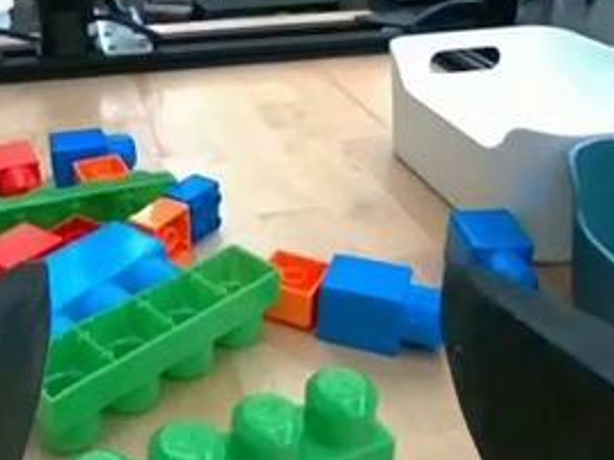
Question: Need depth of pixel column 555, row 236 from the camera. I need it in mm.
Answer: Approximately 437 millimetres.

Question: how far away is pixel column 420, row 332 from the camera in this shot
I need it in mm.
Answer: Approximately 361 millimetres.

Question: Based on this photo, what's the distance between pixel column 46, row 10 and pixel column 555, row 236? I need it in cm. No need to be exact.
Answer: Approximately 50 centimetres.

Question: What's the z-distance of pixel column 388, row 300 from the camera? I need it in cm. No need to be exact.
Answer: Approximately 35 centimetres.

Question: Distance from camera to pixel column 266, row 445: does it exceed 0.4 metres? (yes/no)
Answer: No.

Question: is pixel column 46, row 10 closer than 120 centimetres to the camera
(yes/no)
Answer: Yes.

